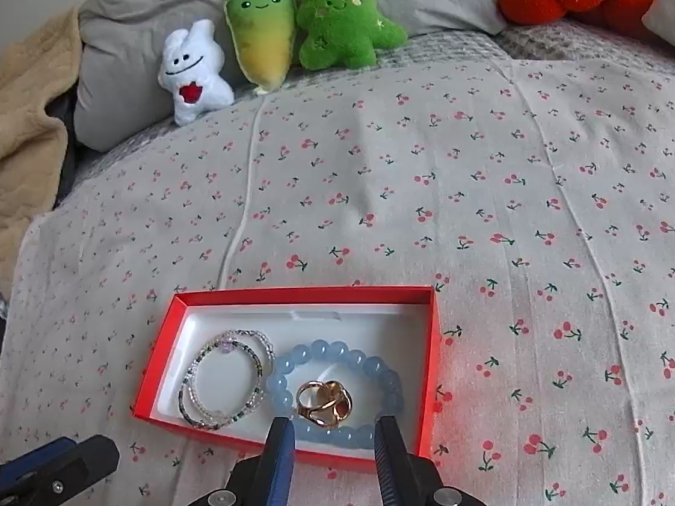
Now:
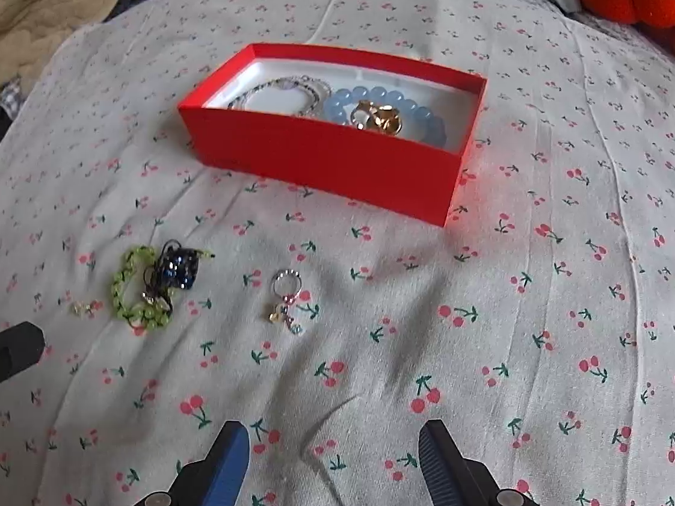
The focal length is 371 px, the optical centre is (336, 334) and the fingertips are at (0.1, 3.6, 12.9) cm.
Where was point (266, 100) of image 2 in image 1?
[211, 377]
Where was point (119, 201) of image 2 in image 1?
[125, 488]
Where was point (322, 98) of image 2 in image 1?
[264, 371]
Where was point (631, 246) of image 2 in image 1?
[637, 406]
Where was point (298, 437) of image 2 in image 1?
out of view
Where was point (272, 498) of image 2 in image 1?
out of view
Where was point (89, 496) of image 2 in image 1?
out of view
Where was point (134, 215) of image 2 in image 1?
out of view
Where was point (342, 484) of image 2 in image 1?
out of view
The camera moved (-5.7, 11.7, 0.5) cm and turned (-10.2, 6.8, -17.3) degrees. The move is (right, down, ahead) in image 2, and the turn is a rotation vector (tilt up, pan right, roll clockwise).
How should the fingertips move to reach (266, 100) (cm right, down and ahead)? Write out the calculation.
Same point in image 1: (211, 377)
Lens distortion: too large to triangulate
Depth by eye ~ 21.4 cm
Right of the camera ~ -4.8 cm
Down from the camera ~ -16.0 cm
From the fingertips = (right, down, depth) - fingertips = (-4.8, -16.0, 21.4) - (0.1, 3.6, 12.9) = (-4.9, -19.6, 8.5) cm
Between the fingers? no
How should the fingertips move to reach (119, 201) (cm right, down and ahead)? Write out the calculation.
Same point in image 1: (125, 488)
Lens distortion: too large to triangulate
Depth by eye ~ 22.3 cm
Right of the camera ~ -15.8 cm
Down from the camera ~ -9.6 cm
From the fingertips = (right, down, depth) - fingertips = (-15.8, -9.6, 22.3) - (0.1, 3.6, 12.9) = (-15.9, -13.2, 9.4) cm
Between the fingers? no
